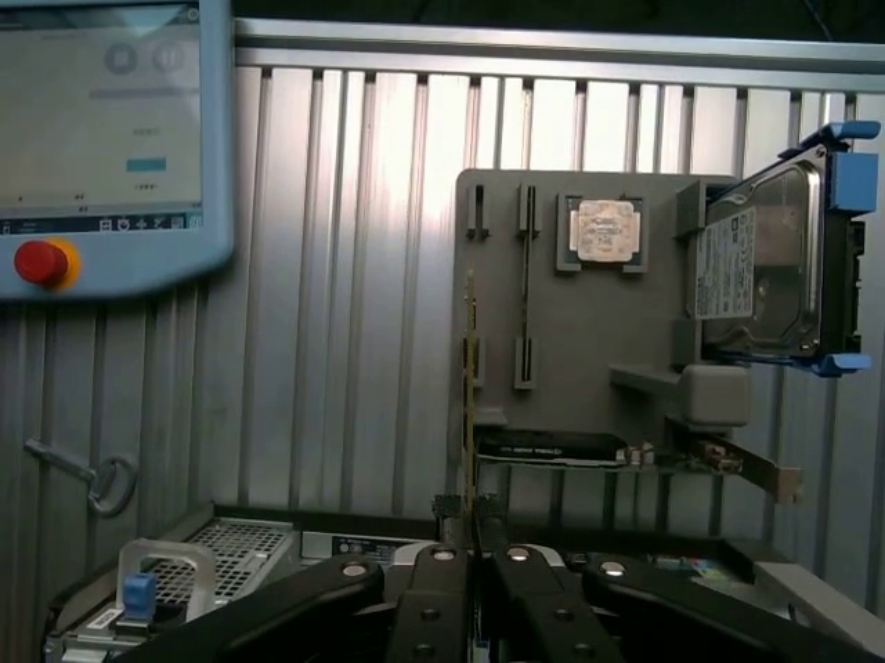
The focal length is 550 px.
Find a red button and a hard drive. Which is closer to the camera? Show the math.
Red button: pixel (42, 263), depth ≈ 35.9 cm
Hard drive: pixel (776, 256), depth ≈ 27.8 cm
Depths: 27.8 < 35.9
Closer: hard drive
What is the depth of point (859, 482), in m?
0.402
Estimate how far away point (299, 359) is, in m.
0.411
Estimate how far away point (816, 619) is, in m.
0.286
